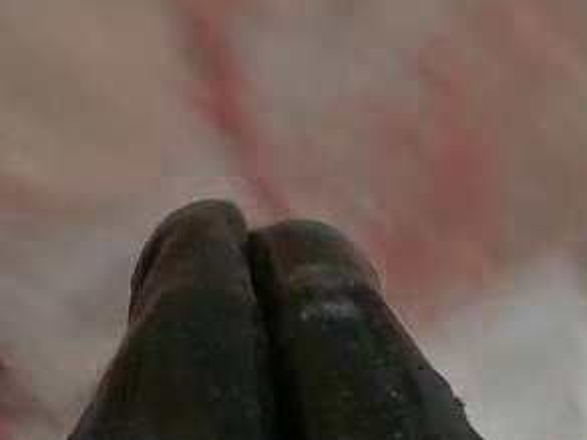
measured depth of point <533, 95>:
17.9 in
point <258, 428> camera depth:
2.3 in
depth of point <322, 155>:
15.7 in
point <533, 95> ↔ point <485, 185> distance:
2.5 in
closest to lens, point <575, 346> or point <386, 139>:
point <386, 139>
